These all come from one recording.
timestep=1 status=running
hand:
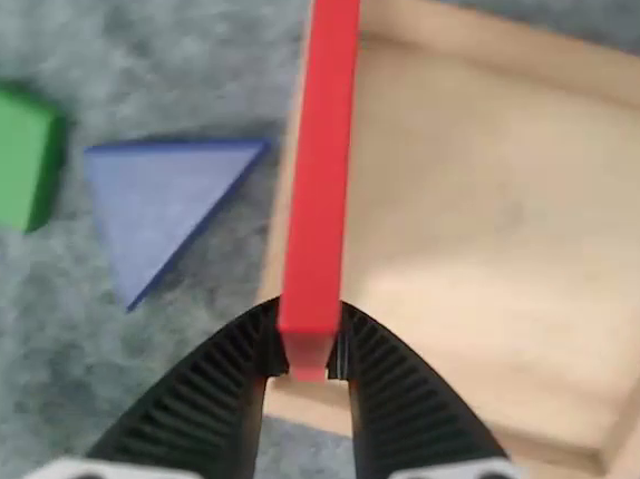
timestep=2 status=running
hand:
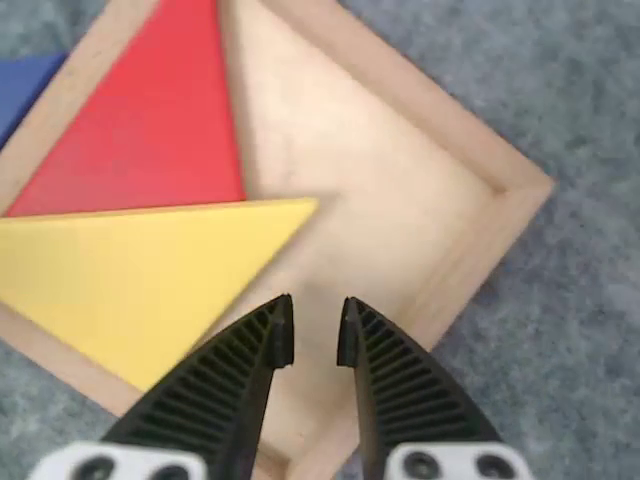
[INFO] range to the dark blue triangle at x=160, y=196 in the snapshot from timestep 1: 14 centimeters
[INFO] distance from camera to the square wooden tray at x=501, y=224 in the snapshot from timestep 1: 14 centimeters
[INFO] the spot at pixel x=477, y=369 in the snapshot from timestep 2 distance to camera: 14 centimeters
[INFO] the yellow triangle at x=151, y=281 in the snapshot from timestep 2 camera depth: 13 centimeters
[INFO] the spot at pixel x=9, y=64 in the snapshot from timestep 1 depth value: 14 centimeters
